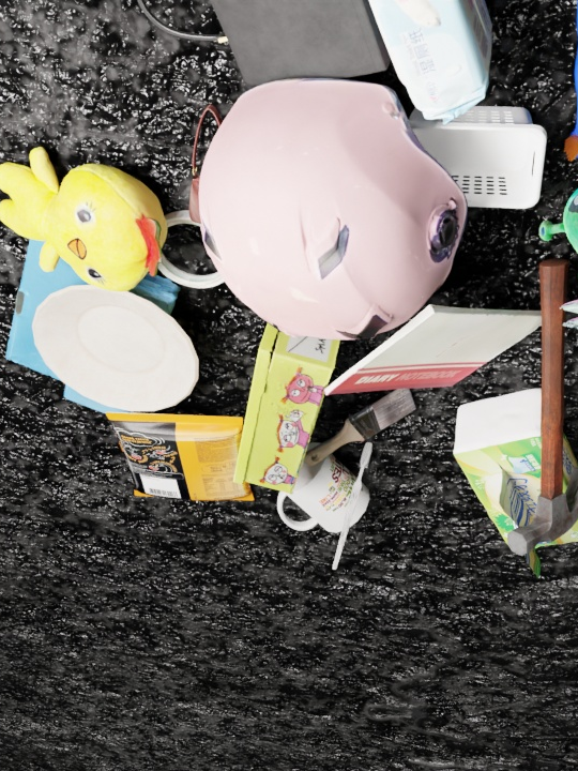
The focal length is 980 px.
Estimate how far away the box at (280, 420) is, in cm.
107.2
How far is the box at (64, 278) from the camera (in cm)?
112.6
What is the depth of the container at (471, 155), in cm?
86.0
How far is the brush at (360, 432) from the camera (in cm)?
113.6
